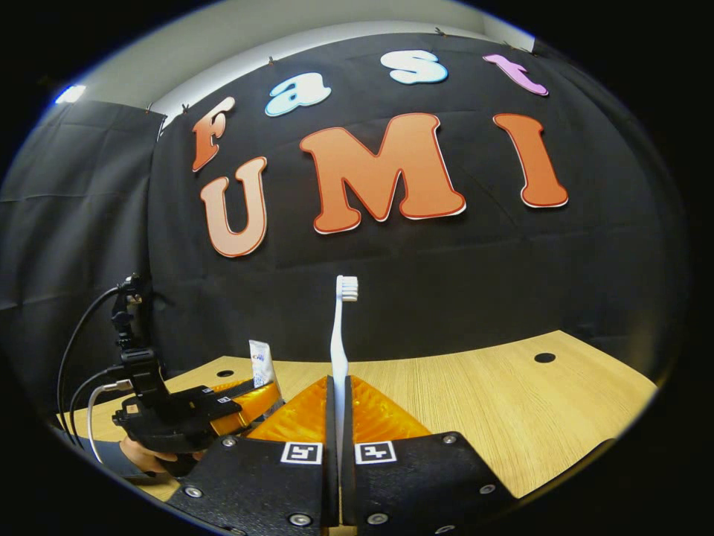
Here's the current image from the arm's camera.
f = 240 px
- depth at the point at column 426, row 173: 44.9 cm
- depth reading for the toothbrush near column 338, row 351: 14.8 cm
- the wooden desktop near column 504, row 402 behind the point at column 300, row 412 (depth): 17.4 cm
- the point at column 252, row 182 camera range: 56.6 cm
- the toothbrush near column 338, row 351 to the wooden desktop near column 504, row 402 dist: 33.5 cm
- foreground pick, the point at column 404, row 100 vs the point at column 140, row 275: the point at column 404, row 100
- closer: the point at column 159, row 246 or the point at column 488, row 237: the point at column 488, row 237
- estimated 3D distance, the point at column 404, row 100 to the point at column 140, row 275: 98.7 cm
